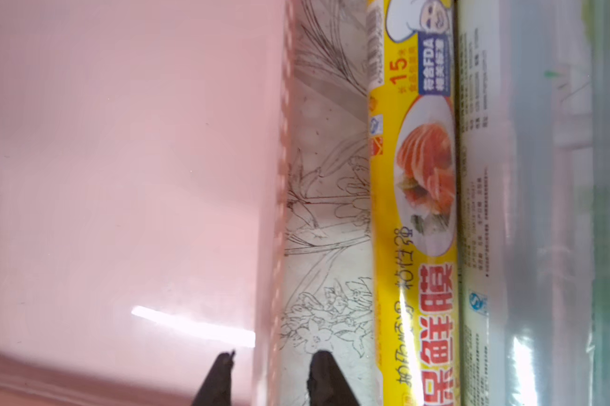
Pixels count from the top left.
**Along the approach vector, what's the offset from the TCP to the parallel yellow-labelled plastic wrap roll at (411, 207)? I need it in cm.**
6.7 cm

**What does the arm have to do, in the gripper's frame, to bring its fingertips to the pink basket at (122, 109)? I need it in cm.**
Left 10.5 cm, then up 3.8 cm, then forward 15.5 cm

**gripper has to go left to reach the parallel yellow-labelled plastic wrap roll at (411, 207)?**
No

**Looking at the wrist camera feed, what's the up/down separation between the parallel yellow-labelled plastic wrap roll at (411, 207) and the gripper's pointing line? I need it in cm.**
Up 1.6 cm

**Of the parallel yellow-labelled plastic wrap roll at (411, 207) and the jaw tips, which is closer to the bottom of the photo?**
The jaw tips

